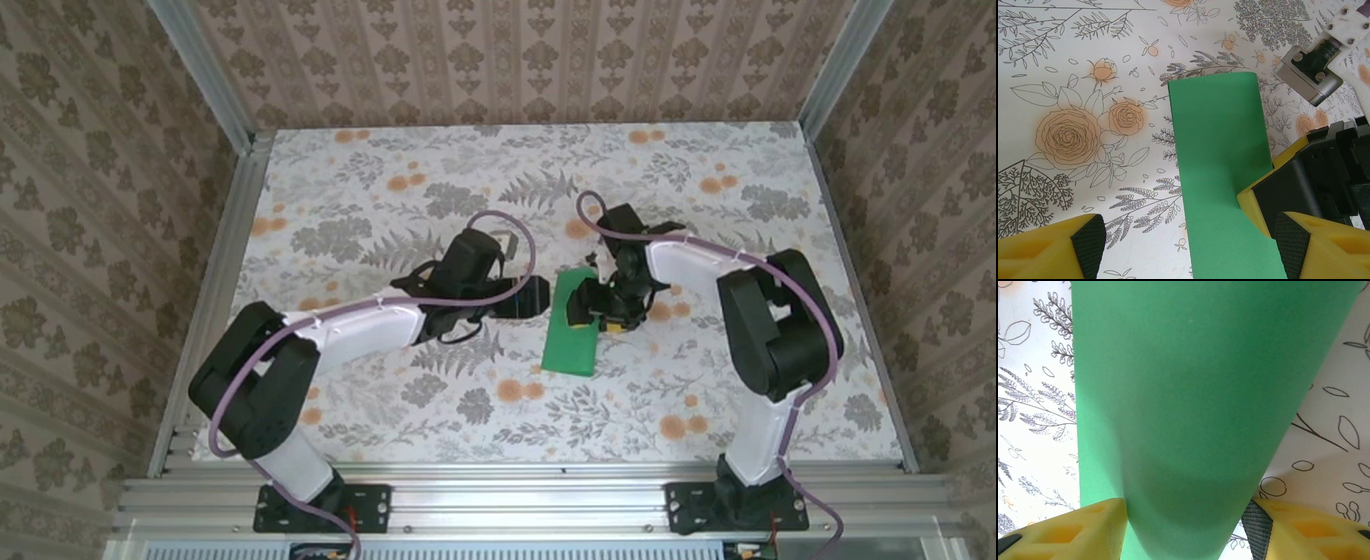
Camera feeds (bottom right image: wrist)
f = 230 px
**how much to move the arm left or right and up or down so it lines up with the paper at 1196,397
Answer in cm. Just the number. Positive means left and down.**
(-0.2, -5.0)

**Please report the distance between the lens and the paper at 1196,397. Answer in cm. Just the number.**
6.6

